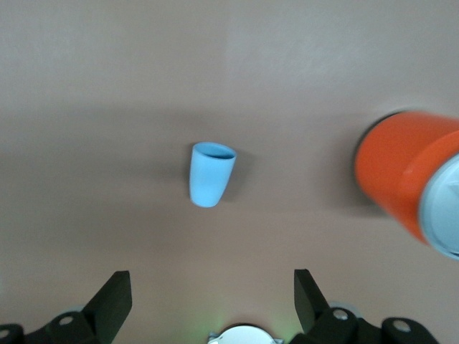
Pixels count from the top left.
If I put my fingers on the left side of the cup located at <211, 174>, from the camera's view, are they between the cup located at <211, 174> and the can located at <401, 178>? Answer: No.
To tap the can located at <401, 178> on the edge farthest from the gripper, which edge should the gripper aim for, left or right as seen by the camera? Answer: Right.
